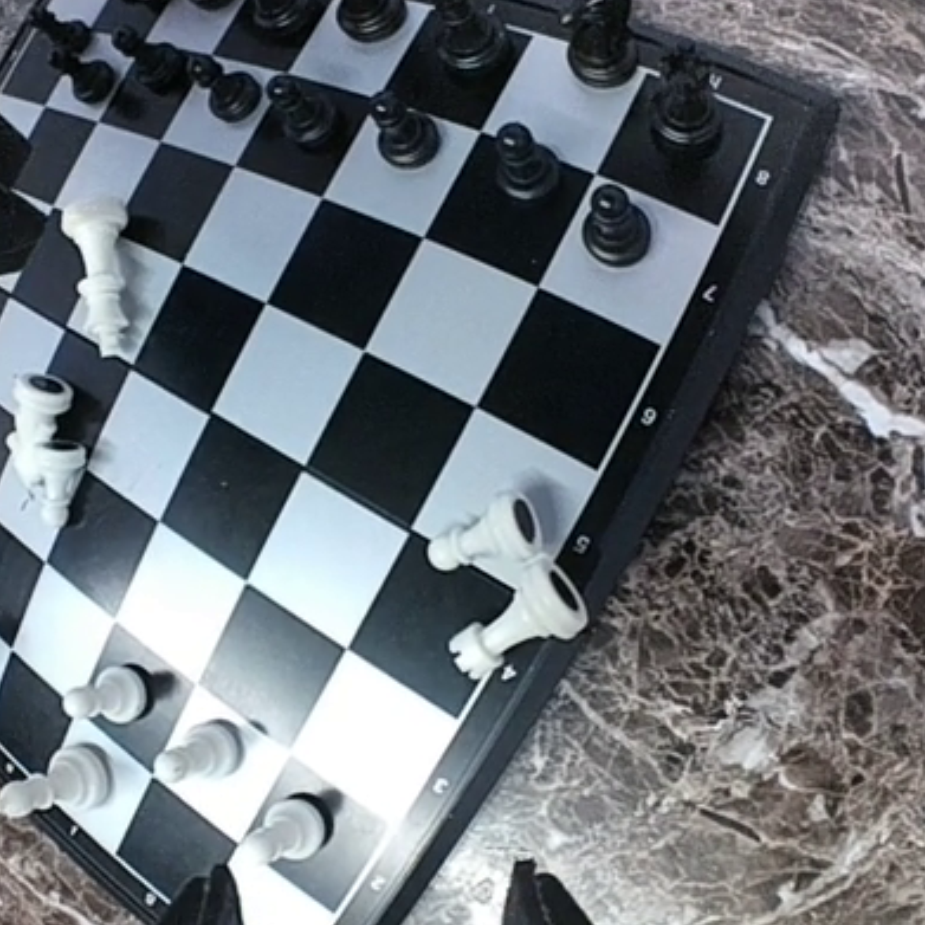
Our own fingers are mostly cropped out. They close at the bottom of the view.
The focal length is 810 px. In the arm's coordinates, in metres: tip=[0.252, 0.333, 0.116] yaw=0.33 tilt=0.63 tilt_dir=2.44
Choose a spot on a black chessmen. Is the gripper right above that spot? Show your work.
Black chessmen: at (597, 20)
Spot straight below the gripper: (512, 760)
Error right in the image ≈ 0.031 m
Error up in the image ≈ 0.163 m
Image right, in the arm's axes = (cos(yaw), sin(yaw)) = (cos(0.33), sin(0.33)) = (0.946, 0.324)
Image up, in the arm's axes = (-sin(yaw), cos(yaw)) = (-0.324, 0.946)
Move = error right × image right + error up × image up = 0.031 × (0.946, 0.324) + 0.163 × (-0.324, 0.946) = (-0.023, 0.164) m
Goal = tip + move = (0.252, 0.333) + (-0.023, 0.164) = (0.229, 0.497) m
Length of the move = √((-0.023)² + 0.164²) = 0.166 m
Lined up (within 0.02 m)? 0.166 ≥ 0.02, so no
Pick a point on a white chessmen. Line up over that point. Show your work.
White chessmen: at (76, 781)
Spot straight below the gripper: (512, 760)
Error right in the image ≈ -0.120 m
Error up in the image ≈ -0.017 m
Image right, in the arm's axes = (cos(yaw), sin(yaw)) = (cos(0.33), sin(0.33)) = (0.946, 0.324)
Image up, in the arm's axes = (-sin(yaw), cos(yaw)) = (-0.324, 0.946)
Move = error right × image right + error up × image up = -0.120 × (0.946, 0.324) + (-0.017) × (-0.324, 0.946) = (-0.108, -0.055) m
Goal = tip + move = (0.252, 0.333) + (-0.108, -0.055) = (0.144, 0.278) m
Length of the move = √((-0.108)² + (-0.055)²) = 0.121 m
Lined up to begin with (within 0.02 m)? 0.121 ≥ 0.02, so no
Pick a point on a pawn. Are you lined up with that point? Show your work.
Pawn: at (408, 133)
Spot straight below the gripper: (512, 760)
Error right in the image ≈ -0.018 m
Error up in the image ≈ 0.148 m
Image right, in the arm's axes = (cos(yaw), sin(yaw)) = (cos(0.33), sin(0.33)) = (0.946, 0.324)
Image up, in the arm's axes = (-sin(yaw), cos(yaw)) = (-0.324, 0.946)
Move = error right × image right + error up × image up = -0.018 × (0.946, 0.324) + 0.148 × (-0.324, 0.946) = (-0.065, 0.134) m
Goal = tip + move = (0.252, 0.333) + (-0.065, 0.134) = (0.187, 0.467) m
Length of the move = √((-0.065)² + 0.134²) = 0.149 m
Lined up (within 0.02 m)? 0.149 ≥ 0.02, so no
